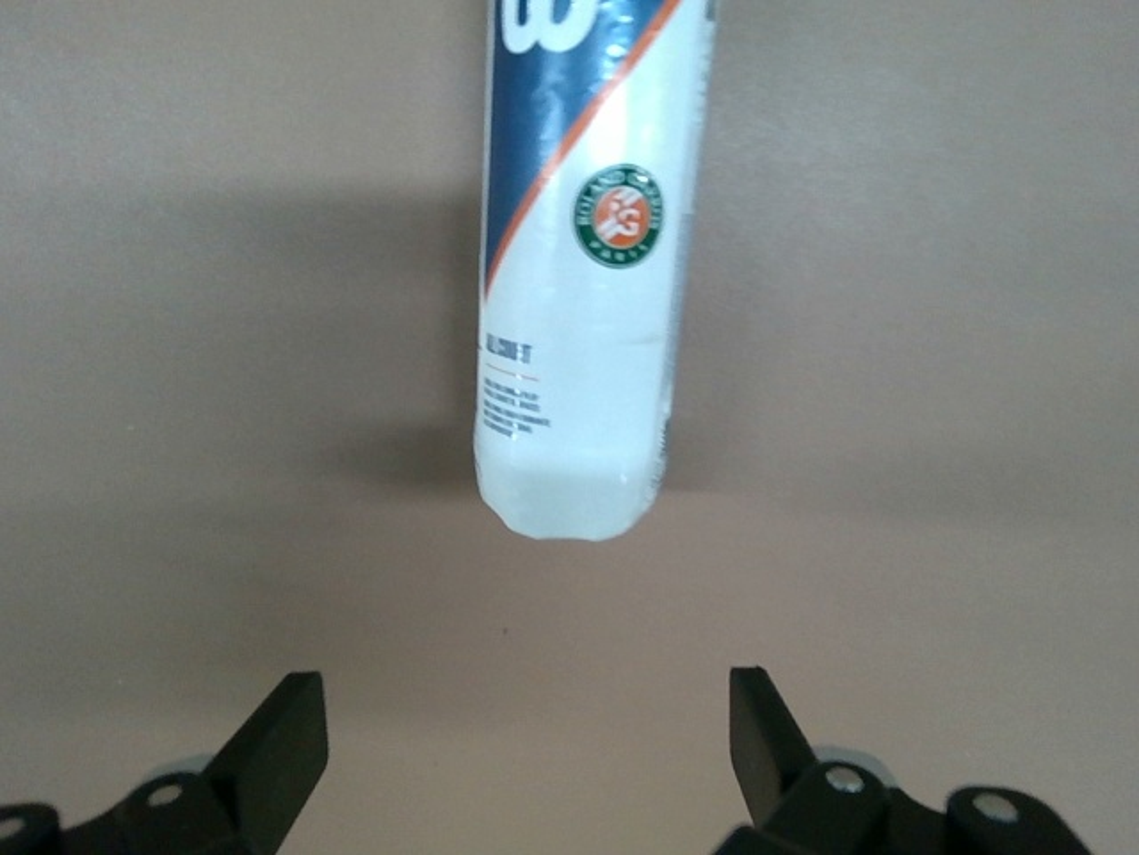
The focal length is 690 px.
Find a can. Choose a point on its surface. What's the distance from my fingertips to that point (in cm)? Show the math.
Where the fingertips would meet: pixel (528, 681), depth ≈ 16.4 cm
Can: pixel (595, 81), depth ≈ 19.6 cm
Forward = object depth - fingertip depth = 19.6 - 16.4 = 3.2 cm
Right of the fingertips ≈ 1.7 cm
Down from the fingertips ≈ -15.9 cm
Distance = sqrt(forward^2 + right^2 + down^2) = sqrt(3.2^2 + 1.7^2 + (-15.9)^2) = 16.3 cm
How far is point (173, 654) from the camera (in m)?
0.353
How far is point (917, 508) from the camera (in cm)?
31.0
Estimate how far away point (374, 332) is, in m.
0.293
